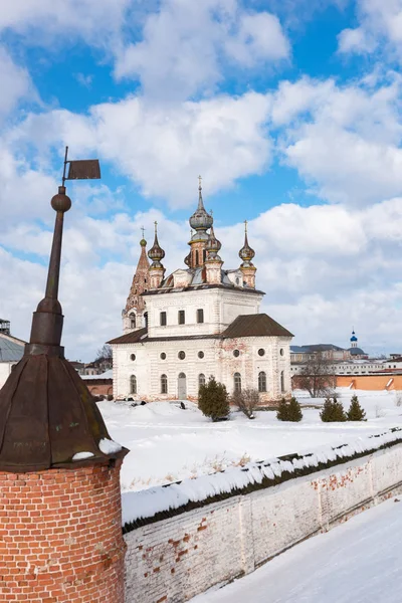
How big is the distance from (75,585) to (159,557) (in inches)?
97.9

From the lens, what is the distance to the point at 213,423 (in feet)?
96.6

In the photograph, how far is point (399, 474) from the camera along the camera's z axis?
52.5 ft

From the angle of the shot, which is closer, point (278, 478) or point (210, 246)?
point (278, 478)

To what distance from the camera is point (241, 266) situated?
145 feet

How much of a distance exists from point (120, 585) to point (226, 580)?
143 inches

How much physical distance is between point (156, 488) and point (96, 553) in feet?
8.54

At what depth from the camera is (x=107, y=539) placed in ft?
17.5

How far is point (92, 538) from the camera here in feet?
17.0

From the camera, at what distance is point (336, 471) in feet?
40.9

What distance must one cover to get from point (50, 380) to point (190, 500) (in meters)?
3.42

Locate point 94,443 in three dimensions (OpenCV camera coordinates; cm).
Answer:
(-87, 117, 523)

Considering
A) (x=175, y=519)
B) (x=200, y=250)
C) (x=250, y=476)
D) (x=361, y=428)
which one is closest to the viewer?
(x=175, y=519)

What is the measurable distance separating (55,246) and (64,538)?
96.5 inches

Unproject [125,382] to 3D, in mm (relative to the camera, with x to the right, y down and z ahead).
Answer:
(-5196, 5540, 43750)

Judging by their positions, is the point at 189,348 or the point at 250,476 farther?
the point at 189,348

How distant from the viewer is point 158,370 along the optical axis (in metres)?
42.1

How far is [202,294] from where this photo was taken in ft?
134

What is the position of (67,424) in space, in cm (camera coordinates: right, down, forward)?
(-108, 100, 517)

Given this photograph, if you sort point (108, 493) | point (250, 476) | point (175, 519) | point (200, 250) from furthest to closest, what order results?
point (200, 250) → point (250, 476) → point (175, 519) → point (108, 493)

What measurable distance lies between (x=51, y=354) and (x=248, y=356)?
34.0 m

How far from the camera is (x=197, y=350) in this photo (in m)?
40.7

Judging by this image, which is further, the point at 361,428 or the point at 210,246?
the point at 210,246
